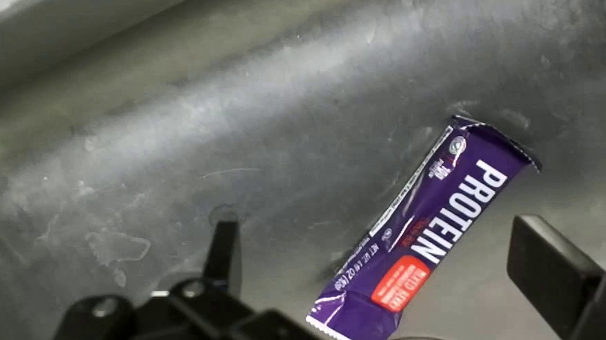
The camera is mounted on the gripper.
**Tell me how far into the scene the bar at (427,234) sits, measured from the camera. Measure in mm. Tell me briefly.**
Close to 257 millimetres.

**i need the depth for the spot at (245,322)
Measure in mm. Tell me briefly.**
It's 94 millimetres away.

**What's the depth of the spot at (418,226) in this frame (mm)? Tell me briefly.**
256 millimetres.

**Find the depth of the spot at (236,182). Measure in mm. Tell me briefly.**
Around 273 millimetres.

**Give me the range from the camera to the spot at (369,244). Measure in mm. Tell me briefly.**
Estimated at 272 millimetres.

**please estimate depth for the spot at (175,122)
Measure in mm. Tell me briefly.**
Close to 262 millimetres.

